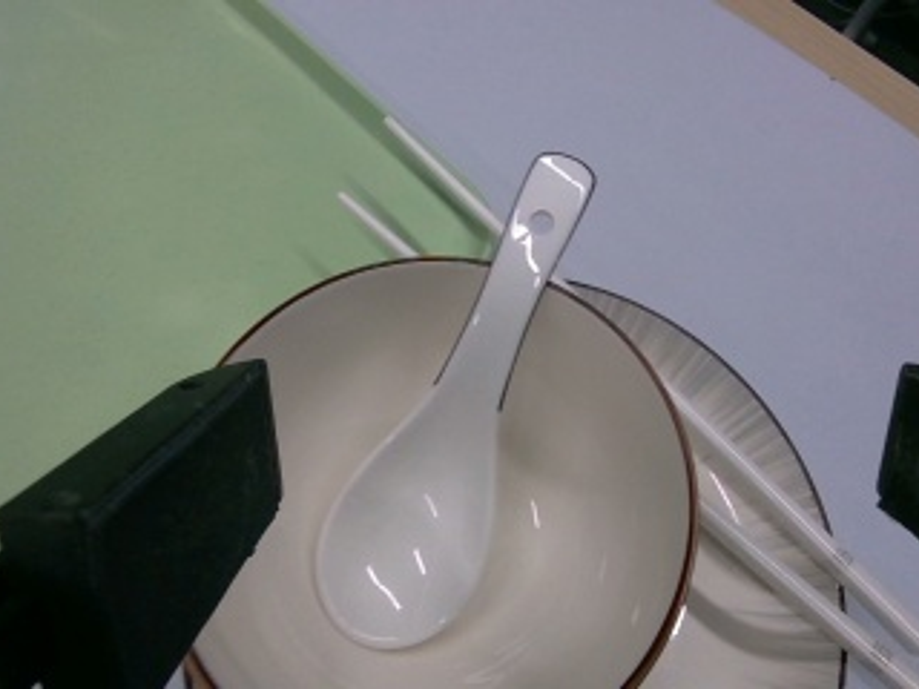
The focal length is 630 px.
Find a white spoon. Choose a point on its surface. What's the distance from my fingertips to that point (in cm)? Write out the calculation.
Where the fingertips would meet: at (573, 380), depth: about 11.2 cm
White spoon: at (455, 432), depth: about 16.7 cm
Forward = object depth - fingertip depth = 16.7 - 11.2 = 5.5 cm
Right of the fingertips: about -2.7 cm
Down from the fingertips: about 1.7 cm
Total distance = sqrt(forward^2 + right^2 + down^2) = sqrt(5.5^2 + (-2.7)^2 + 1.7^2) = 6.4 cm
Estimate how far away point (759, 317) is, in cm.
26.5
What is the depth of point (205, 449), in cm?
7.0
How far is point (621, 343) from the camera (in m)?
0.158
